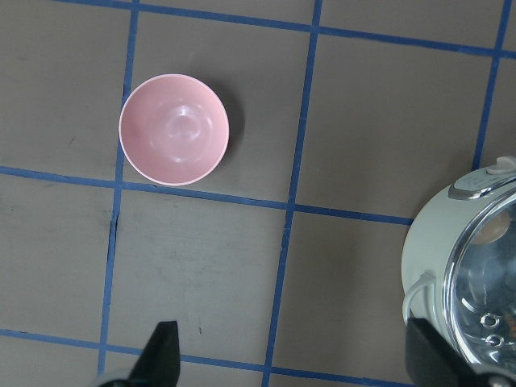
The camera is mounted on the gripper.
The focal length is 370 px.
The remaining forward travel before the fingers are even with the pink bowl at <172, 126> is 14.0 in.
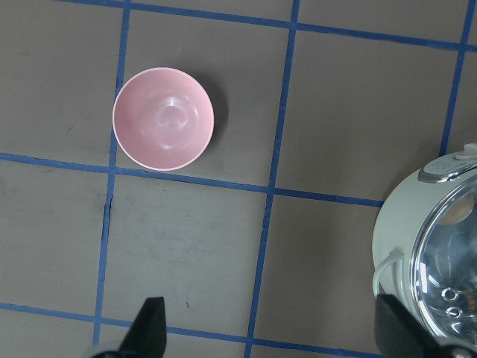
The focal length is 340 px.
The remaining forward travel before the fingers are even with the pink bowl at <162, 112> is 14.0 in.
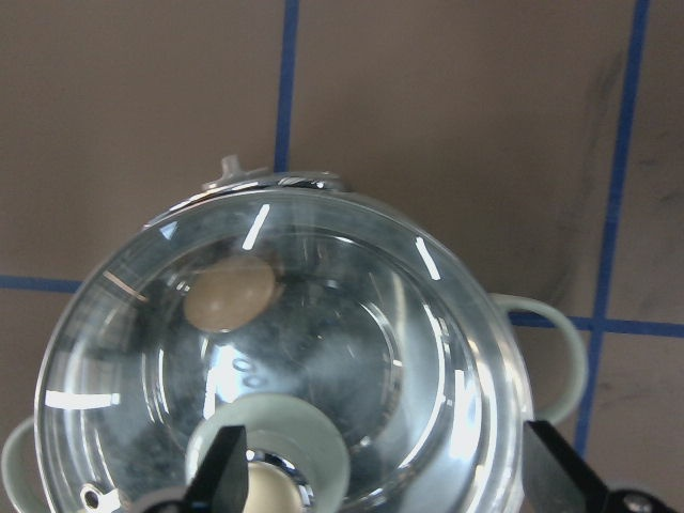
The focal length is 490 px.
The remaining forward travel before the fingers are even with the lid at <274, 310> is 5.7 in.
